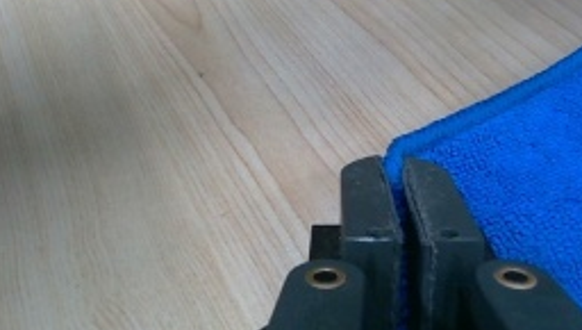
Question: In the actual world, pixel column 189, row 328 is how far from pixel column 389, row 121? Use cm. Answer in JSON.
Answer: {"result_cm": 9.5}

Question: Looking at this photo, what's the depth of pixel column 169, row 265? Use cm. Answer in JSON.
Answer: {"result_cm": 15.9}

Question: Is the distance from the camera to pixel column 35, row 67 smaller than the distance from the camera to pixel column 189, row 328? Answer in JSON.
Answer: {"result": false}

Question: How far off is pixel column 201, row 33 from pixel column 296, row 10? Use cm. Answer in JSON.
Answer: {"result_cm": 4.2}

